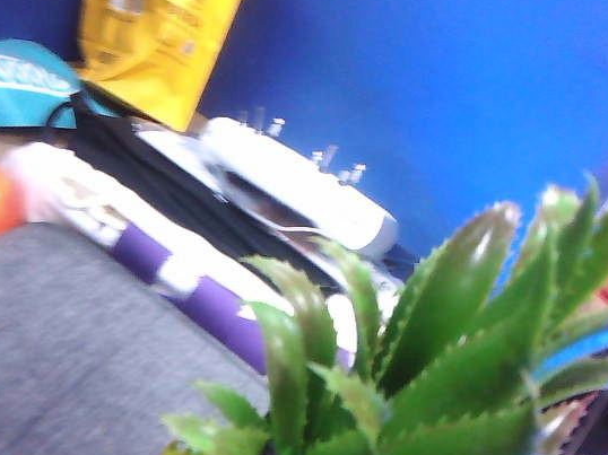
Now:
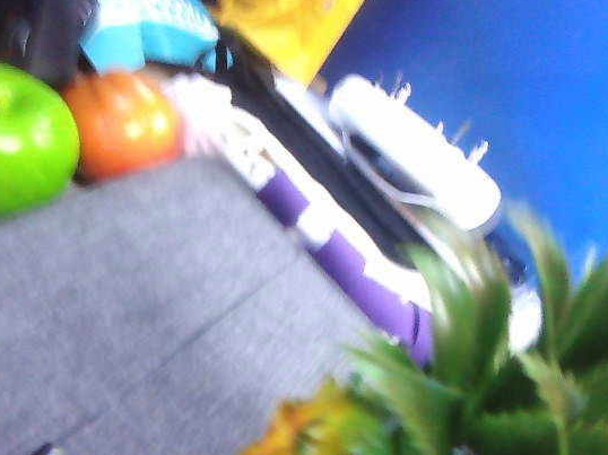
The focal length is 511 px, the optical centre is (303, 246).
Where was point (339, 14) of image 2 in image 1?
[202, 56]
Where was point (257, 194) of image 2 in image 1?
[109, 253]
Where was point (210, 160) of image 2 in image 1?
[54, 225]
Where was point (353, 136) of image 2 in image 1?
[229, 174]
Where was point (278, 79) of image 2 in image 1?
[143, 130]
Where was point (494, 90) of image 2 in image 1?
[373, 110]
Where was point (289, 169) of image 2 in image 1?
[143, 222]
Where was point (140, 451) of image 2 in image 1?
out of view
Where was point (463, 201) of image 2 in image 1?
[343, 224]
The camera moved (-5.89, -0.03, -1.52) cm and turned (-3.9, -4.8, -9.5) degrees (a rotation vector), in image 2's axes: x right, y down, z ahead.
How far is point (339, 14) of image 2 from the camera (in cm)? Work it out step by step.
Same point in image 1: (202, 56)
Lens distortion: small
Corrected for the turn = (202, 56) rotated by (3.9, 4.8, 9.5) degrees = (279, 7)
Disparity in x = 279 − 339 = -60 px
Pixels from centre = 279 − 303 = -24 px
Depth = (focal length × move right − pixels from centre × move ahead) ÷ disparity = (511 × (-5.89) − (-24) × (-1.52)) ÷ (-60) = (-3009.79 − 36.48) ÷ (-60) = -3046.27 ÷ (-60) = 50.8 cm
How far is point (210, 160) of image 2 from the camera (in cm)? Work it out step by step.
Same point in image 1: (54, 225)
Lens distortion: small
Corrected for the turn = (54, 225) rotated by (3.9, 4.8, 9.5) degrees = (113, 155)
Disparity in x = 113 − 210 = -97 px
Pixels from centre = 113 − 303 = -190 px
Depth = (focal length × move right − pixels from centre × move ahead) ÷ disparity = (511 × (-5.89) − (-190) × (-1.52)) ÷ (-97) = (-3009.79 − 288.8) ÷ (-97) = -3298.59 ÷ (-97) = 34.0 cm
